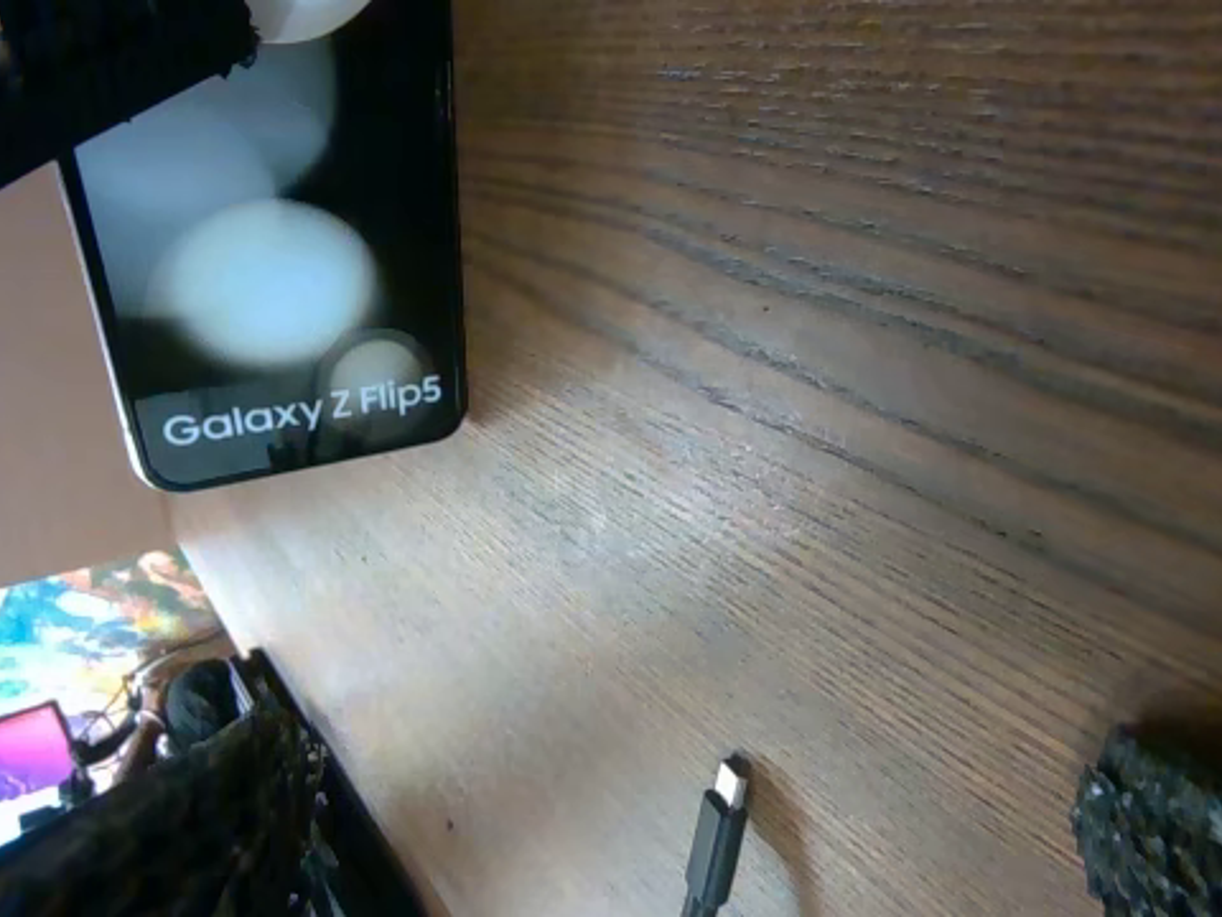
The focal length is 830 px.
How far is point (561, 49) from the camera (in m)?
0.147
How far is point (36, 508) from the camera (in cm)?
74.6
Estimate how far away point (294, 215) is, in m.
0.173
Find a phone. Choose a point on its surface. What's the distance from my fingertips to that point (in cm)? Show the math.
Where the fingertips would meet: at (709, 759), depth ≈ 9.5 cm
Phone: at (263, 199), depth ≈ 16.9 cm
Ahead = object depth − fingertip depth = 16.9 − 9.5 = 7.4 cm
Right of the fingertips ≈ -9.2 cm
Down from the fingertips ≈ -8.7 cm
Distance = √(ahead² + right² + down²) = √(7.4² + (-9.2)² + (-8.7)²) = 14.7 cm
